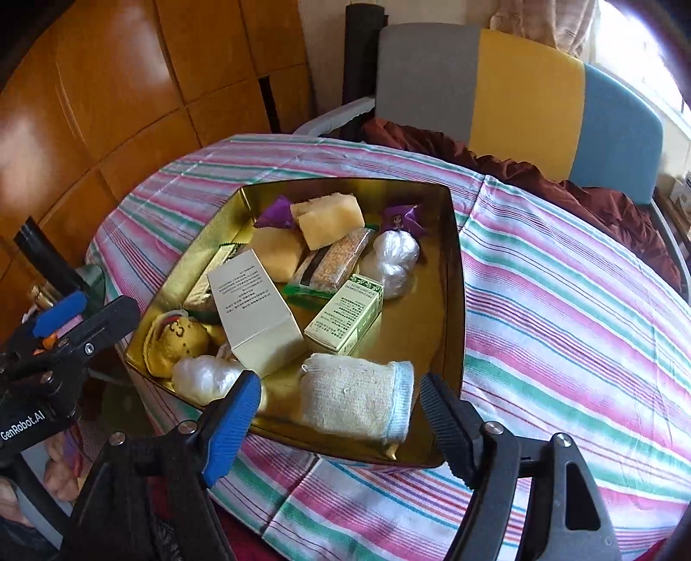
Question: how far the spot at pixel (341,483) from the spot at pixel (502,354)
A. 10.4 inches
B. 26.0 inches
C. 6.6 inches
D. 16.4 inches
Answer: C

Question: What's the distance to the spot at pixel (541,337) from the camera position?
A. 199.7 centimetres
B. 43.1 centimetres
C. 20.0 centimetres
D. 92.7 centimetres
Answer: C

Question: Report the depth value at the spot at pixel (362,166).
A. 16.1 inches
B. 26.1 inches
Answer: A

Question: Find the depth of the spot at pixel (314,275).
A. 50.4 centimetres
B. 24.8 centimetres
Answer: B

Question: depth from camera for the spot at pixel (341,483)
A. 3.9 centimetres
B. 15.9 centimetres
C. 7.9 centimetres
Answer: B

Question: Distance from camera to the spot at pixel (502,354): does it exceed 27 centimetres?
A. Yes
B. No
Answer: B

